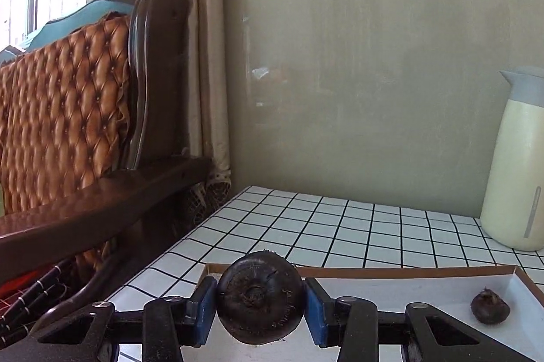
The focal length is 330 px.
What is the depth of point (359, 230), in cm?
46.5
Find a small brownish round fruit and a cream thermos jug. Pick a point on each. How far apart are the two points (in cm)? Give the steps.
Small brownish round fruit: pixel (261, 296), depth ≈ 12.8 cm
Cream thermos jug: pixel (528, 167), depth ≈ 34.4 cm
Difference across the image ≈ 38.7 cm
Depth difference = 34.4 − 12.8 = 21.6 cm
Total distance = √(difference across the image² + depth difference²) = √(38.7² + 21.6²) = 44.3 cm
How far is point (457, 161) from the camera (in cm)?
50.4
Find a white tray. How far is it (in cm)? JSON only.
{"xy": [528, 321], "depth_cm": 23.1}
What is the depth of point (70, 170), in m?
0.530
